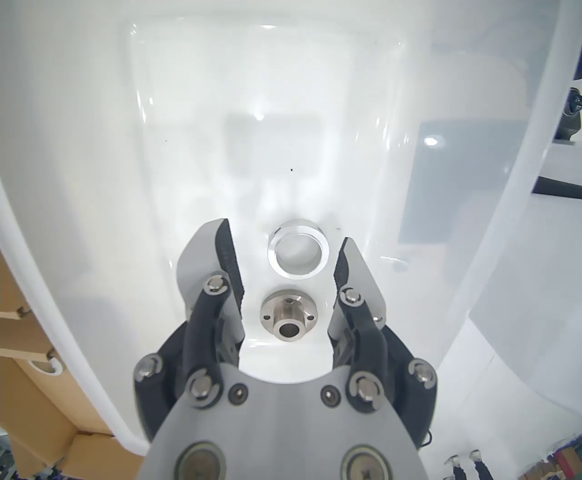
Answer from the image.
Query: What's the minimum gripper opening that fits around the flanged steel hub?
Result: Approximately 2.2 inches.
